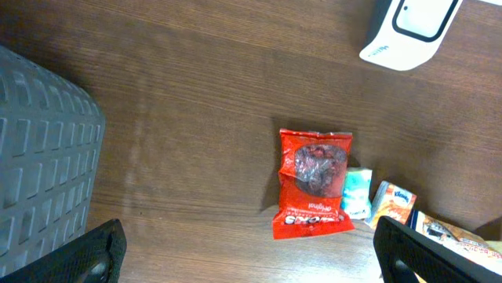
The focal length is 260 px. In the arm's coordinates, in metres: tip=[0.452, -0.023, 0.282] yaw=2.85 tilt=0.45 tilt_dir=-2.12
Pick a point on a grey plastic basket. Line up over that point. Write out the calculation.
Grey plastic basket: at (38, 157)
Where the gripper would land: (228, 160)
Offset right in the image ~ -0.155 m
Offset up in the image ~ 0.018 m
Image right, in the arm's axes = (cos(yaw), sin(yaw)) = (cos(2.85), sin(2.85)) = (-0.958, 0.287)
Image up, in the arm's axes = (-sin(yaw), cos(yaw)) = (-0.287, -0.958)
Move = offset right * image right + offset up * image up = -0.155 * (-0.958, 0.287) + 0.018 * (-0.287, -0.958) = (0.143, -0.062) m
New position = tip + move = (0.452, -0.023) + (0.143, -0.062) = (0.595, -0.085) m
Distance to move = sqrt(0.143**2 + (-0.062)**2) = 0.156 m
Lined up before the move (within 0.02 m)? 0.156 >= 0.02, so no
